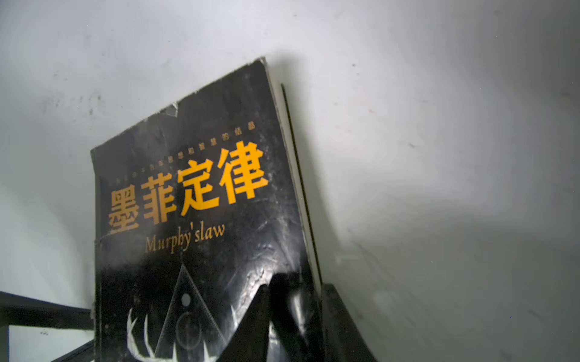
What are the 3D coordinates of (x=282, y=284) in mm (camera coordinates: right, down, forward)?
(-4, 40, 84)

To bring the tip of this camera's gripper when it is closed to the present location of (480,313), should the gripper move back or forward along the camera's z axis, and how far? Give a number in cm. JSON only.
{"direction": "back", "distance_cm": 2.1}

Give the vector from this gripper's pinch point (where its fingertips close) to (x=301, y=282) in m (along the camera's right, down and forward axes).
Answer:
(0.003, -0.012, -0.013)

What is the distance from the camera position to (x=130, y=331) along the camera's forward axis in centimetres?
11.2

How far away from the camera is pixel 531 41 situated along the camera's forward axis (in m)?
0.072

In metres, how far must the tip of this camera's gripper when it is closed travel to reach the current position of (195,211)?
0.062

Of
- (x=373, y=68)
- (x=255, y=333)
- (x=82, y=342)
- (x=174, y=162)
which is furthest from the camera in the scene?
(x=82, y=342)

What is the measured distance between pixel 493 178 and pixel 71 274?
26.5 cm

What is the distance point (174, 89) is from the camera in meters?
0.130

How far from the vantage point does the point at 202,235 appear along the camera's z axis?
0.102m

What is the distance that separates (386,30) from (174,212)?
0.131 metres

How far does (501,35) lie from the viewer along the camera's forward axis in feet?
0.244

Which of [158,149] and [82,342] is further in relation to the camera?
[82,342]

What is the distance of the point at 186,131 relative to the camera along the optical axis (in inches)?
4.42

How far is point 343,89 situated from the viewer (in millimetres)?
93

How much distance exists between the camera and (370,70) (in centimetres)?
8.9

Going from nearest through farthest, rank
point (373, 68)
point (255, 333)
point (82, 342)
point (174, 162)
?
point (255, 333) < point (373, 68) < point (174, 162) < point (82, 342)

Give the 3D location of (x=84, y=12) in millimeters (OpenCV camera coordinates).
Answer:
(-169, -127, 165)

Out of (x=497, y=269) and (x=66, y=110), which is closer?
(x=497, y=269)

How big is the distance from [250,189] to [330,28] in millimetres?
80

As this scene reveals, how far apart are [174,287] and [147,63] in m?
0.135

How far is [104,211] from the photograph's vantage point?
130 mm

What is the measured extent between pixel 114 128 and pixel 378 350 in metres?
0.203

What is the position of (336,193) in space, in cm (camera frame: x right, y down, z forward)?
(2.0, 0.6, 9.3)

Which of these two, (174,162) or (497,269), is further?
(174,162)

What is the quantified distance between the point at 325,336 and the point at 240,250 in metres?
0.048

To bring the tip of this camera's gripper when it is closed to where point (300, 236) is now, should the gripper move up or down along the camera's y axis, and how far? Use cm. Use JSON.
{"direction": "up", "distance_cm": 2.9}
